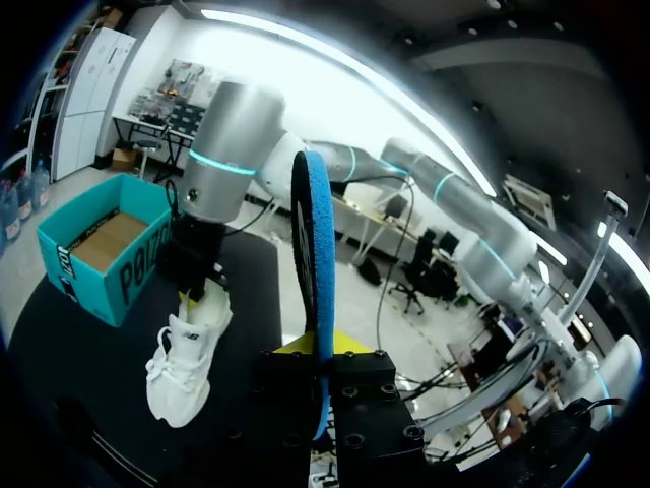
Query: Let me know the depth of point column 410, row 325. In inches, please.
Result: 99.5 in.
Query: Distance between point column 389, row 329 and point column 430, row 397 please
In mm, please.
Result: 916 mm.
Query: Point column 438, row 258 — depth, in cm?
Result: 356.2 cm.
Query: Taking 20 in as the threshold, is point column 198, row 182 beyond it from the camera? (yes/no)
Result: No.
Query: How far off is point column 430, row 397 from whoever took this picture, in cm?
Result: 158.7 cm.
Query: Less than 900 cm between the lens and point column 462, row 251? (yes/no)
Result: Yes.
